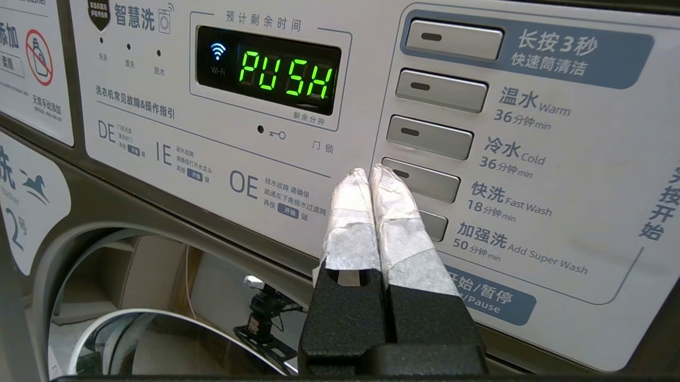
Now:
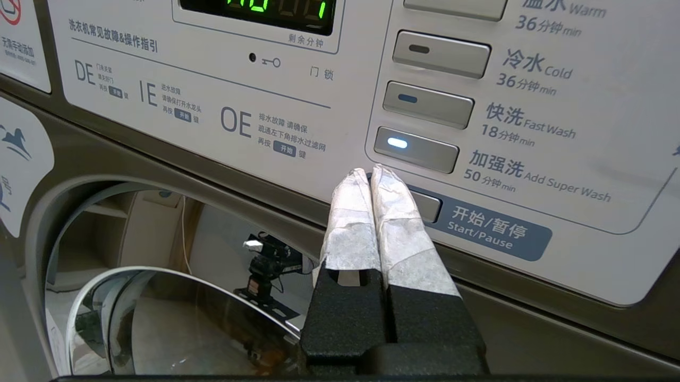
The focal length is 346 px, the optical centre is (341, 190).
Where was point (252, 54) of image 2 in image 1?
[260, 126]
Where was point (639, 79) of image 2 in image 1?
[604, 169]
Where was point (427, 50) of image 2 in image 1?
[417, 133]
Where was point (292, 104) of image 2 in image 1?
[295, 172]
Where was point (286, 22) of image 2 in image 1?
[291, 101]
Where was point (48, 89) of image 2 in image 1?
[71, 143]
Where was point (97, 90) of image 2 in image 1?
[116, 147]
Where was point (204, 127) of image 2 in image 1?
[214, 186]
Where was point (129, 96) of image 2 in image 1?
[146, 154]
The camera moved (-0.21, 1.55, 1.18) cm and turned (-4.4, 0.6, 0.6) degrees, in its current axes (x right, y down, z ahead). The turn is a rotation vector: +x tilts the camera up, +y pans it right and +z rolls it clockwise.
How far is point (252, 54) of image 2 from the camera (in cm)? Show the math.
In image 1: (260, 126)
Lens distortion: small
Without the rotation = (260, 126) rotated by (4.4, -0.6, -0.6) degrees = (254, 99)
Disparity in y = 99 - 54 = 45 px
Pixels from centre = 99 - 190 = -91 px
Depth = (focal length * move down - pixels from centre * move ahead) / disparity = (346 * 1.55 - (-91) * 1.18) / 45 = (536.3 - (-107.38)) / 45 = 643.68 / 45 = 14.3 cm
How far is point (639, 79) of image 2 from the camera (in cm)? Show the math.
In image 1: (604, 169)
Lens distortion: small
Without the rotation = (604, 169) rotated by (4.4, -0.6, -0.6) degrees = (600, 140)
Disparity in y = 140 - 79 = 61 px
Pixels from centre = 140 - 190 = -50 px
Depth = (focal length * move down - pixels from centre * move ahead) / disparity = (346 * 1.55 - (-50) * 1.18) / 61 = (536.3 - (-59)) / 61 = 595.3 / 61 = 9.8 cm
